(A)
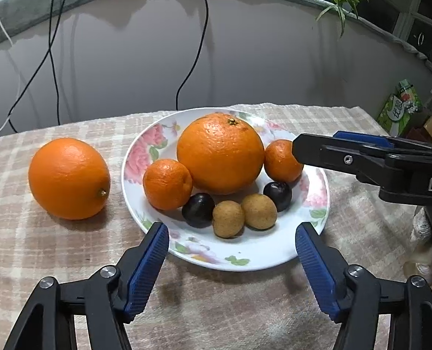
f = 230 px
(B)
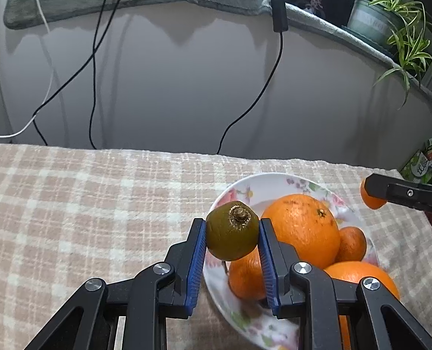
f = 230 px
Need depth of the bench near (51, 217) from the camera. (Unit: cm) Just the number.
16.7
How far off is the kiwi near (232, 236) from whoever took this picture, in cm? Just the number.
11.0
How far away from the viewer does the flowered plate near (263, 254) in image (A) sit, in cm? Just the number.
14.6
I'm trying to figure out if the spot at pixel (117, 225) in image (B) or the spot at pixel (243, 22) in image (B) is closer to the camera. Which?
spot at pixel (117, 225) in image (B)
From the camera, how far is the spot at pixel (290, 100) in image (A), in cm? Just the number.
53.7
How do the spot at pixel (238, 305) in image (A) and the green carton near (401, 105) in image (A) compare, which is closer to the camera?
spot at pixel (238, 305) in image (A)
